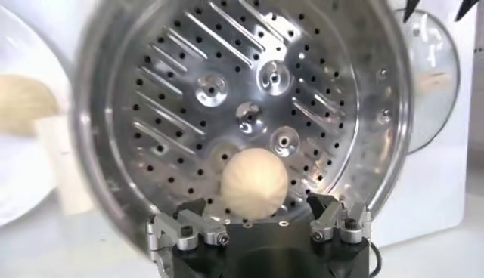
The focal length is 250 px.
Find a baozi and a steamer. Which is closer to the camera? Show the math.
Baozi: pixel (254, 183), depth ≈ 23.6 cm
Steamer: pixel (339, 91), depth ≈ 30.0 cm
Comparison: 23.6 < 30.0
Closer to the camera: baozi
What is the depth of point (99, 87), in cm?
19.5
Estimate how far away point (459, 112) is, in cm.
55.0
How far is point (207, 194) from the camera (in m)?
0.28
